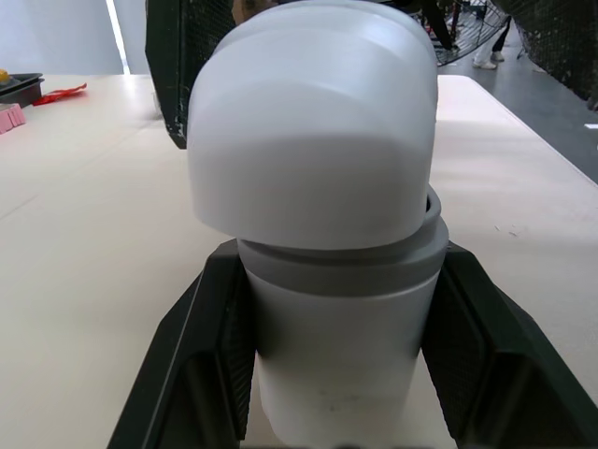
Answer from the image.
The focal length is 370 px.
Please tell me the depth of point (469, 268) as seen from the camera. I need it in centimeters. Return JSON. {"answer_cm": 7.2}
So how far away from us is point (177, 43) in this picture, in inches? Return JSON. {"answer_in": 2.8}
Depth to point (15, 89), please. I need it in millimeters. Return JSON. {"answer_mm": 446}
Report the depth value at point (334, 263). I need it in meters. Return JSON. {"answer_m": 0.062}
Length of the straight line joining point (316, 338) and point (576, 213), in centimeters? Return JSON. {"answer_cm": 20.1}
